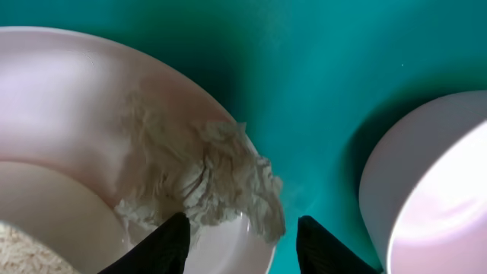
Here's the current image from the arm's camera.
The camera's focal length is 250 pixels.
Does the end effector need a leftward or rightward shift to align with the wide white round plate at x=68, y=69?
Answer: Left.
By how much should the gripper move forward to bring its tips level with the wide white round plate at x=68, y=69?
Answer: 3.0 centimeters.
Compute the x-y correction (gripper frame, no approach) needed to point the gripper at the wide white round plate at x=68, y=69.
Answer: Left by 7.0 centimeters and up by 5.3 centimeters.
